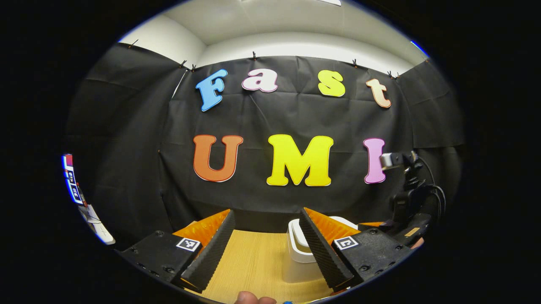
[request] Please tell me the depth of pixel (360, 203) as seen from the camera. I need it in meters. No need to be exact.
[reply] around 0.58 meters
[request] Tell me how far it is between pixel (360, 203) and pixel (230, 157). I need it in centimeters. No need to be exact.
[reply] around 77 centimeters
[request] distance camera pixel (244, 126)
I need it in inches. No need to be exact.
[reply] around 28 inches
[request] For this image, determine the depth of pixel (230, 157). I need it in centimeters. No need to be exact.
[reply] around 67 centimeters
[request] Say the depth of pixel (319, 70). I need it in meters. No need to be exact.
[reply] around 0.74 meters
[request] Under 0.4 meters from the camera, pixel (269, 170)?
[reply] no
